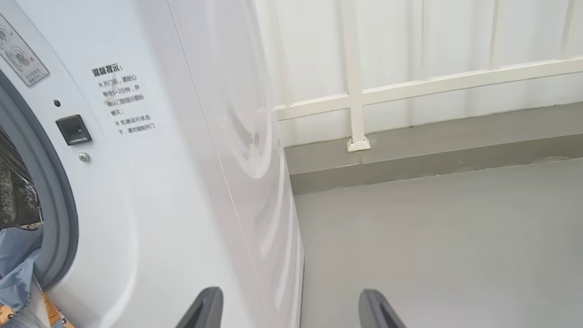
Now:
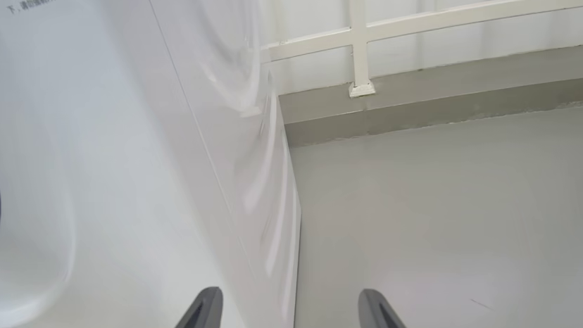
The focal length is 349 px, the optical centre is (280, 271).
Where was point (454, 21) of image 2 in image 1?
[439, 88]
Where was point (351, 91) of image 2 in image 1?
[349, 146]
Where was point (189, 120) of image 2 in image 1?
[226, 195]
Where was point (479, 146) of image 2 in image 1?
[463, 196]
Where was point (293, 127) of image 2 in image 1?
[297, 177]
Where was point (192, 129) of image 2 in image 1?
[228, 201]
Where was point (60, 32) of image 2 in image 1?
[151, 145]
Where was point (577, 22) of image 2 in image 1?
[550, 86]
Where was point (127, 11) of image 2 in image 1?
[194, 131]
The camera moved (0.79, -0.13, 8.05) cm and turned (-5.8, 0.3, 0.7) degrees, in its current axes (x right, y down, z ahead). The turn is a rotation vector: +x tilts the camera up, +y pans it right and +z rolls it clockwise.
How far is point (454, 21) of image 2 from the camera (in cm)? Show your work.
Same point in image 1: (439, 88)
Lens distortion: too large to triangulate
Depth by eye ≈ 87.1 cm
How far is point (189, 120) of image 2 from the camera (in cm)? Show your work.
Same point in image 1: (226, 195)
Lens distortion: small
With the camera's turn undone = (226, 195) rotated by (5.8, -0.3, -0.7) degrees = (221, 158)
Shift in y = 158 - 120 = 38 px
Pixels from centre = 158 - 271 = -113 px
Depth = (focal length · move down - pixels from centre · move ahead) / shift = (349 · (-0.13) - (-113) · 8.05) / 38 = (-45.37 - (-909.65)) / 38 = 864.28 / 38 = 22.7 cm
